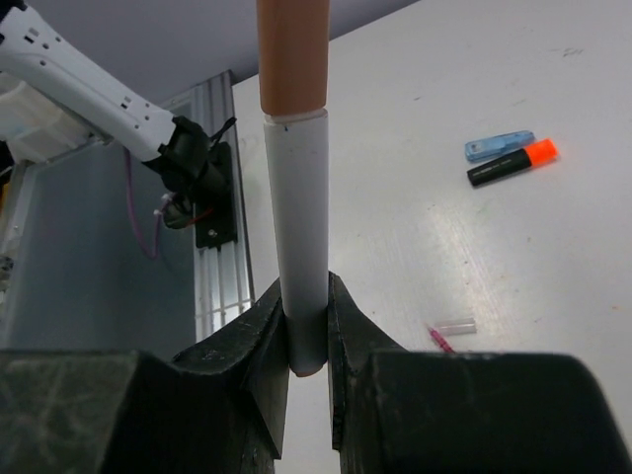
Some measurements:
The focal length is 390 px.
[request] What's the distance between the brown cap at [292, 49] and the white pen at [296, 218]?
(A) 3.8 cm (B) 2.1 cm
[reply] (A)
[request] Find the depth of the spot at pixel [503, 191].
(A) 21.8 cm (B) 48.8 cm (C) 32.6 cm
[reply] (B)
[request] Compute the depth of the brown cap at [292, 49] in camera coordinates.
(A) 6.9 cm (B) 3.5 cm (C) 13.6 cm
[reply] (A)
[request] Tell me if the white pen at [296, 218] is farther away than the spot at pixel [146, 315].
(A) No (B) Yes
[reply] (A)
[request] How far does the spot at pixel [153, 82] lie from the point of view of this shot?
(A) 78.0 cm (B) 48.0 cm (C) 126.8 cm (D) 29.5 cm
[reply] (A)
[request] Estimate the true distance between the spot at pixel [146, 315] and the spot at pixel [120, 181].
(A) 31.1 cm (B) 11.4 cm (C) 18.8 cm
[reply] (A)
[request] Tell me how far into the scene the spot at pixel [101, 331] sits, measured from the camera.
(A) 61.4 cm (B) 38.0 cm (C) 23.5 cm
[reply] (A)
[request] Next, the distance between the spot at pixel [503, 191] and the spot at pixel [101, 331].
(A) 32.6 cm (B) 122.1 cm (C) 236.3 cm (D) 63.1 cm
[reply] (D)
